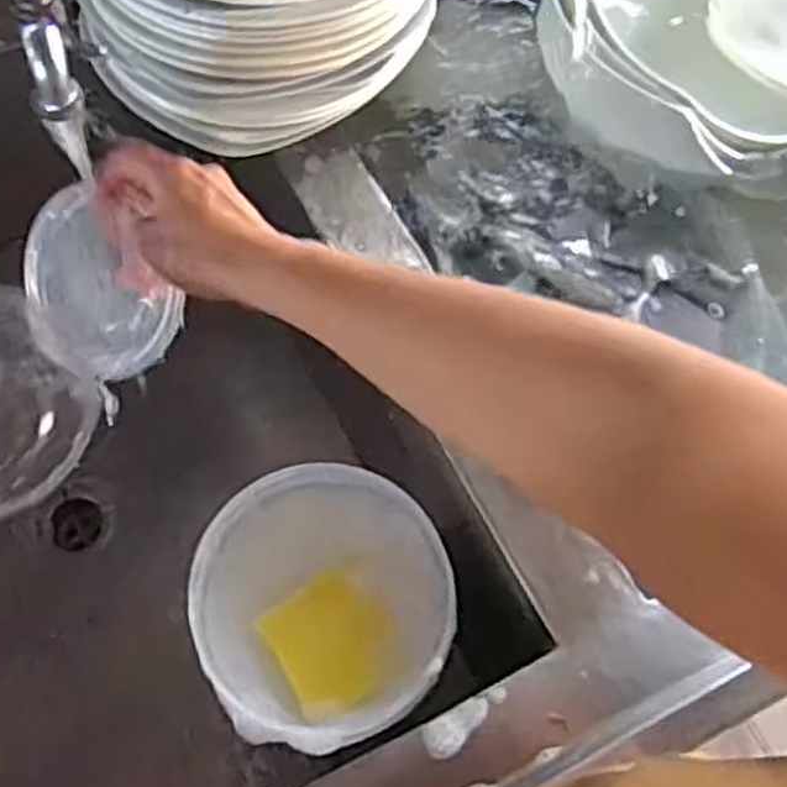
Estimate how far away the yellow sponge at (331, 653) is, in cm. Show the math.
Endpoints: (301, 586), (367, 703)
Actual size ≈ 8.5 cm
Apparent size = √((367 - 301)² + (703 - 586)²) = 134 px
Focal length ≈ 970 px
Depth = focal length × actual size / apparent size = 970 × 8.5 / 134 = 61.5 cm
